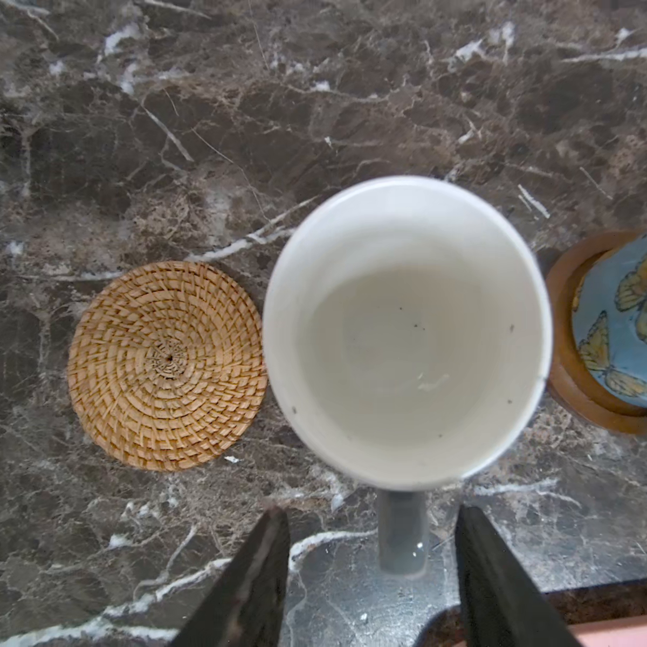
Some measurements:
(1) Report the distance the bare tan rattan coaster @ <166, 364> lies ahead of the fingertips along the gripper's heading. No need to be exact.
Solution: approximately 11 cm
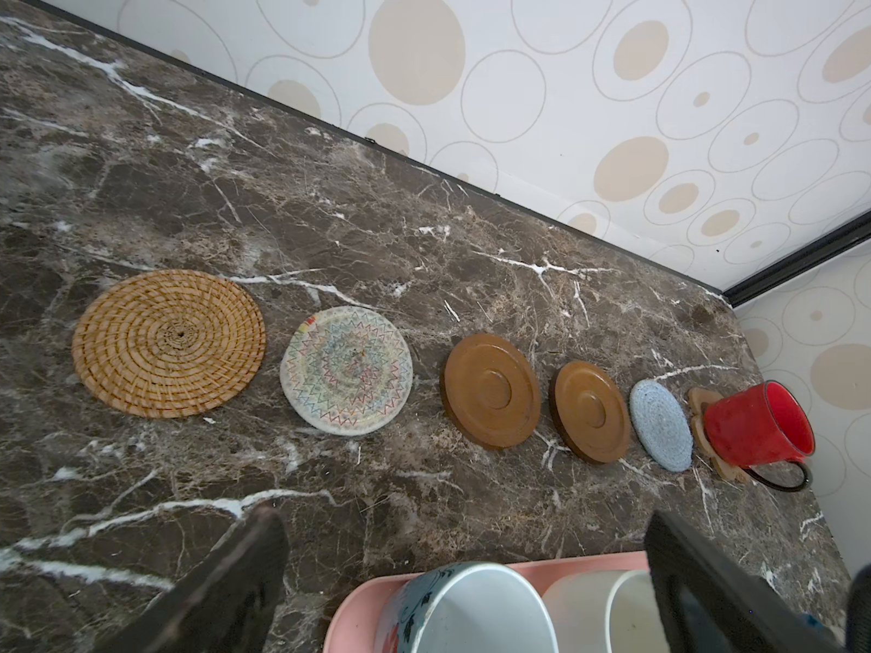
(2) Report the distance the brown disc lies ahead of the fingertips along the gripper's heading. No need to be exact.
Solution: approximately 24 cm
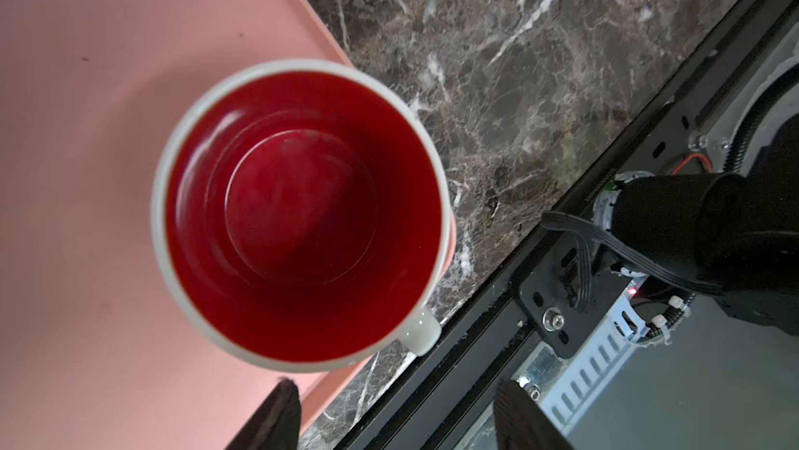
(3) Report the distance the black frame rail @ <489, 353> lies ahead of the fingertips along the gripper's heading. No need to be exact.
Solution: approximately 9 cm
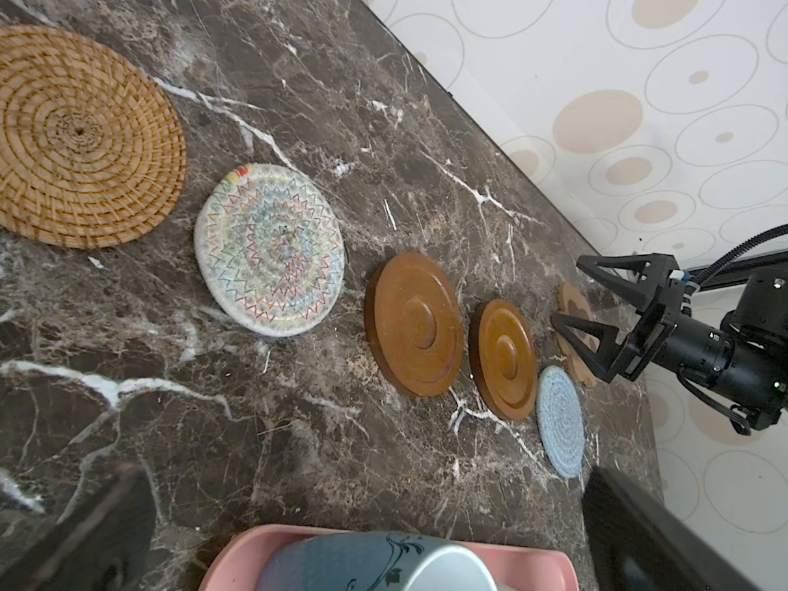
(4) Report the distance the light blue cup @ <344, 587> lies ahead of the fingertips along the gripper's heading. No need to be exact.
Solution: approximately 4 cm
